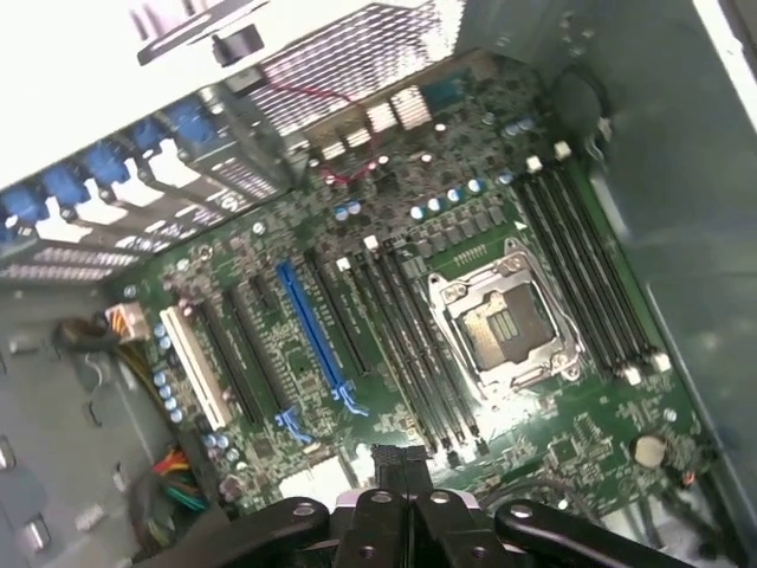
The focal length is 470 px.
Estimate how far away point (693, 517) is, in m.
0.317
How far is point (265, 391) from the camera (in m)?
0.317
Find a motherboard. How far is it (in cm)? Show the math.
Location: (438, 296)
Opposite edges: (197, 440), (617, 245)
Apparent size = √((617 − 197)² + (440 − 245)²) = 463 px
Actual size ≈ 31.1 cm
Depth = focal length × actual size / apparent size = 470 × 31.1 / 463 = 31.6 cm
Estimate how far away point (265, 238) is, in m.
0.318
